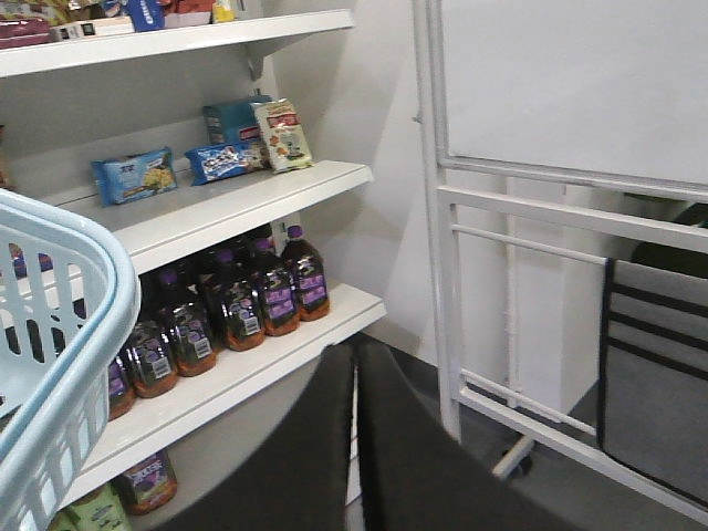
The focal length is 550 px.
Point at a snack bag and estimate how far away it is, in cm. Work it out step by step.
Position in the image: (279, 122)
Edge pixels: (272, 102), (294, 169)
Size in the image = sqrt((294 - 272)^2 + (169 - 102)^2) = 71 px
Real size ≈ 14.4 cm
Depth = focal length * real size / size in the image = 550 * 14.4 / 71 = 111.5 cm
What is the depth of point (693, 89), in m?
0.515
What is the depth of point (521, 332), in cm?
117.6
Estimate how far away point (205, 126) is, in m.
1.288
